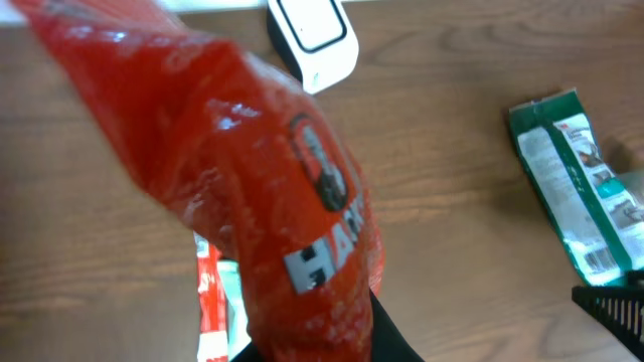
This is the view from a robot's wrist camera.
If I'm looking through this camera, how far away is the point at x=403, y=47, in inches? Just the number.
19.9

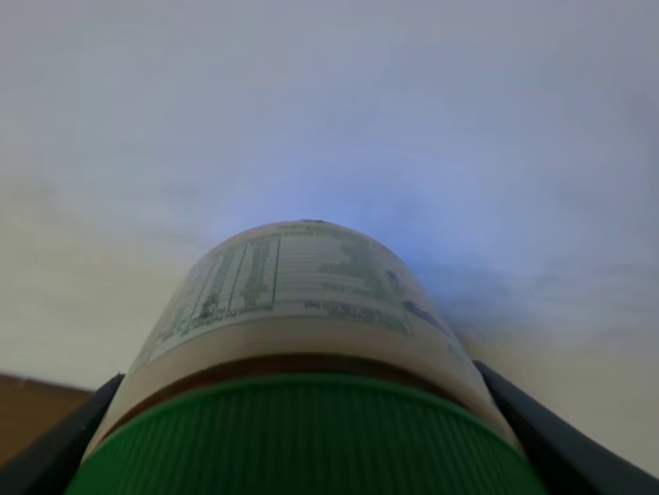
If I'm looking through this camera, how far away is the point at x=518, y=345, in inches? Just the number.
7.7

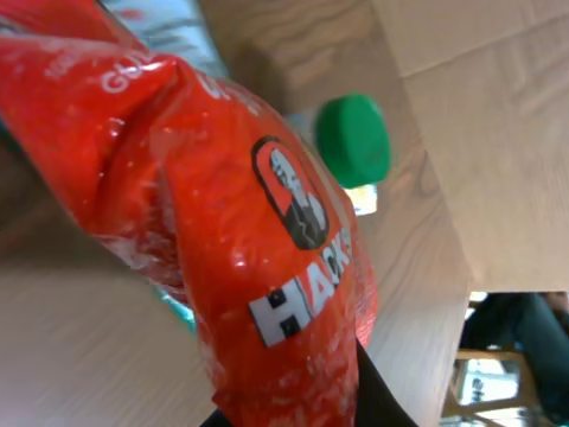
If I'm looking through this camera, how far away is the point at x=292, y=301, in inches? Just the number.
2.5

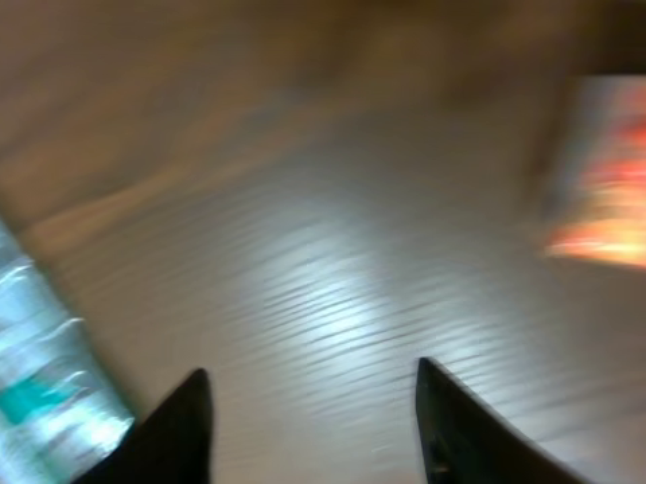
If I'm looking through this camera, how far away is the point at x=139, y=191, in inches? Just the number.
6.4

